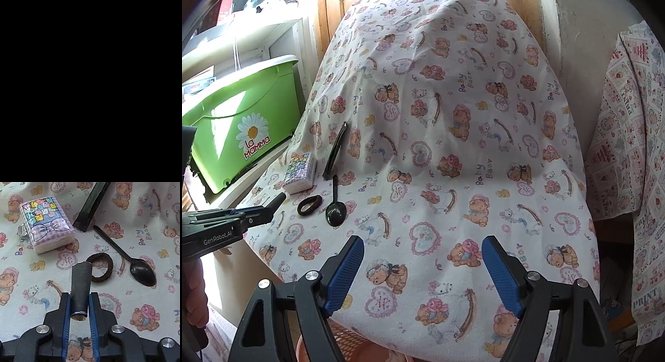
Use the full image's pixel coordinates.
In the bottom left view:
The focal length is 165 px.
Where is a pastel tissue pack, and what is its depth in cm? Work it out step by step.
Pixel: (47, 225)
Endpoints: (26, 230), (66, 216)
Size in pixels = √((66 − 26)² + (230 − 216)²) = 42 px
Physical size ≈ 5.3 cm
Distance = focal length × physical size / size in pixels = 165 × 5.3 / 42 = 20.8 cm
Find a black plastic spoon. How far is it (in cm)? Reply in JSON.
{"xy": [132, 260], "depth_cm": 19.6}
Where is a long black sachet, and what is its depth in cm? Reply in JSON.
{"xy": [95, 202], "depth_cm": 22.3}
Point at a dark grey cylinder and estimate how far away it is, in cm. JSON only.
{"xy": [80, 287], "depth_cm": 12.6}
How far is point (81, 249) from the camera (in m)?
0.21
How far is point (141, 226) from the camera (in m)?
0.24
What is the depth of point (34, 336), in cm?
7.3
